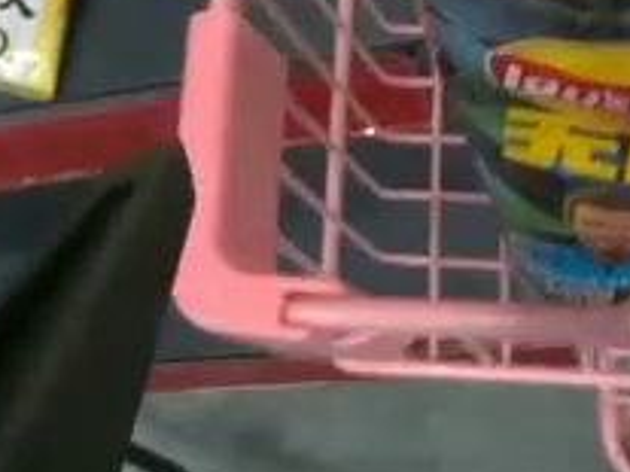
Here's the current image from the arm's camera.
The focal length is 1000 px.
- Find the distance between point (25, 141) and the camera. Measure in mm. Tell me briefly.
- Looking through the camera, point (25, 141) is about 579 millimetres away.
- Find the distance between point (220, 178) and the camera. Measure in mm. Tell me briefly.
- Looking through the camera, point (220, 178) is about 229 millimetres away.
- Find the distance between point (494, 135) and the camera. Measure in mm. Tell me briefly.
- Looking through the camera, point (494, 135) is about 180 millimetres away.
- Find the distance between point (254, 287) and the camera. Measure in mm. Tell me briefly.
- Looking through the camera, point (254, 287) is about 219 millimetres away.
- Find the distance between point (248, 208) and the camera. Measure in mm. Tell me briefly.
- Looking through the camera, point (248, 208) is about 234 millimetres away.
